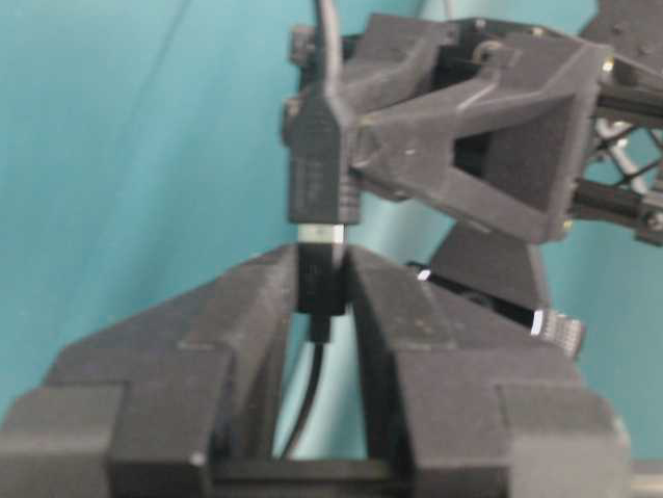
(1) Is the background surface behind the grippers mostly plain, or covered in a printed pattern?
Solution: Mostly plain
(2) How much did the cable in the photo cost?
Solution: Can't tell from the photo
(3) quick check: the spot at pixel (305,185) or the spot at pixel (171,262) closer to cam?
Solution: the spot at pixel (305,185)
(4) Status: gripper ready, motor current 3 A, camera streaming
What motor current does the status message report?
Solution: 3 A
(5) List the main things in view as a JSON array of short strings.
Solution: ["gripper jaws in the foreground", "another robot gripper", "connector", "cable", "background surface"]
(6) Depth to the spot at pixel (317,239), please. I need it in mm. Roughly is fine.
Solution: 158 mm
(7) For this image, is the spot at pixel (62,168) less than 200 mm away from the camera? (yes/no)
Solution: no
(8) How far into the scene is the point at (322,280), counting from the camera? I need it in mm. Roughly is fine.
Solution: 159 mm
